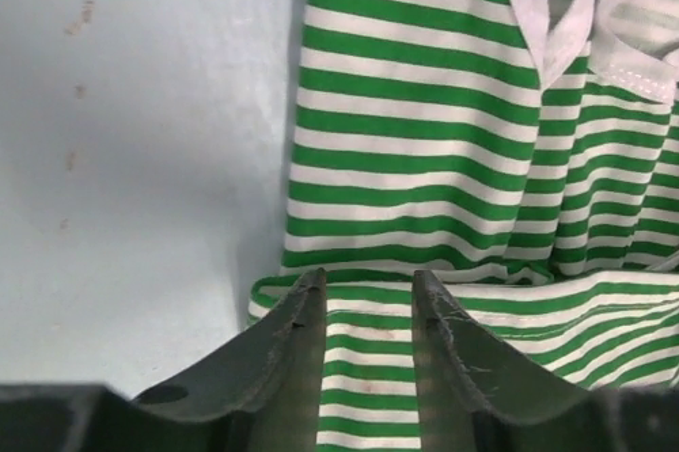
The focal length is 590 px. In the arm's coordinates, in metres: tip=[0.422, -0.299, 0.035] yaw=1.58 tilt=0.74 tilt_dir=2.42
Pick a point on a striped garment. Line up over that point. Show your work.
Striped garment: pixel (543, 38)
Spot straight below the gripper: (339, 261)
Offset right in the image ≈ 0.060 m
Offset up in the image ≈ 0.057 m
Image right, in the arm's axes = (cos(yaw), sin(yaw)) = (cos(1.58), sin(1.58)) = (-0.009, 1.000)
Image up, in the arm's axes = (-sin(yaw), cos(yaw)) = (-1.000, -0.009)
Move = offset right × image right + offset up × image up = 0.060 × (-0.009, 1.000) + 0.057 × (-1.000, -0.009) = (-0.058, 0.059) m
Goal = tip + move = (0.422, -0.299) + (-0.058, 0.059) = (0.364, -0.240) m
Distance to move = √((-0.058)² + 0.059²) = 0.083 m
Already lined up (within 0.02 m)? 0.083 ≥ 0.02, so no
